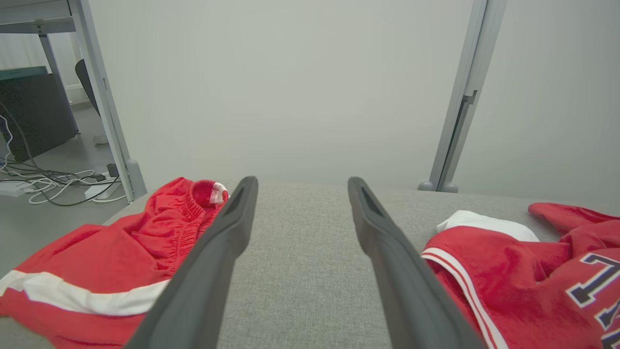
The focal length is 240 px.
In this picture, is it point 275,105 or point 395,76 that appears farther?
point 275,105

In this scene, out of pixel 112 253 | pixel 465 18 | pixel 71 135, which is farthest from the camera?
pixel 71 135

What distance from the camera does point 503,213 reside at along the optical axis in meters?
0.348

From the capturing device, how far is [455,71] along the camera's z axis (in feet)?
1.867

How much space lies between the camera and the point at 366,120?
2.119 feet

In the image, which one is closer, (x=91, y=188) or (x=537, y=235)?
(x=537, y=235)

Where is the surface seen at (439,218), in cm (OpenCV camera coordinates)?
(18.0, 7.0, 33.0)

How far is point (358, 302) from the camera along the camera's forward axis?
0.214 metres

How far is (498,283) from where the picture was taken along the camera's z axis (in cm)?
18.8

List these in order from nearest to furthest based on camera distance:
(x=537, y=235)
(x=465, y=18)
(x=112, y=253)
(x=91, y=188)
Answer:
(x=112, y=253)
(x=537, y=235)
(x=465, y=18)
(x=91, y=188)

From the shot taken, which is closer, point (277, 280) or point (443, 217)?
point (277, 280)

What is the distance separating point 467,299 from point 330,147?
53.6 cm

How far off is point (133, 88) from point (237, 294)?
29.53 inches

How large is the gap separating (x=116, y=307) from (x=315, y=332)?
0.156 meters

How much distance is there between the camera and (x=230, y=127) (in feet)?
2.319

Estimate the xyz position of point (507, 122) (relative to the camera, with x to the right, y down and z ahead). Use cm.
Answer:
(51.1, -12.0, 60.2)

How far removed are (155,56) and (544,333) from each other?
88.0cm

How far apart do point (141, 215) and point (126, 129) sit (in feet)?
2.230

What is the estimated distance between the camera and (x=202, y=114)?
69.9 centimetres

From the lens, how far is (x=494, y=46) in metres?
0.535

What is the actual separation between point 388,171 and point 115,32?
86.2cm

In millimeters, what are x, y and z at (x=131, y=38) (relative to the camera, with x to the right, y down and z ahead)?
(-490, -359, 629)

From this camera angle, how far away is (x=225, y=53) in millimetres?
618
